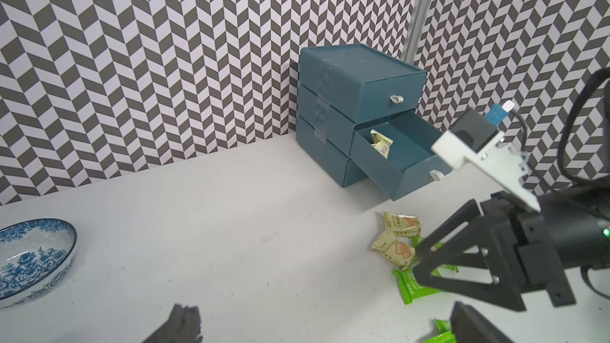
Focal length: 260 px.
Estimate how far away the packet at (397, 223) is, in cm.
49.0
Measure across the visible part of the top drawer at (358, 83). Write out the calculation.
Actual size ≈ 27.1 cm
Edges: (299, 58), (415, 107)
Size in pixels = sqrt((415 - 299)^2 + (107 - 58)^2) = 126 px
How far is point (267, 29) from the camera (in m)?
0.593
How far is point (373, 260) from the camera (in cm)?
45.4
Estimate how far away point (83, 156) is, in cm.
50.5
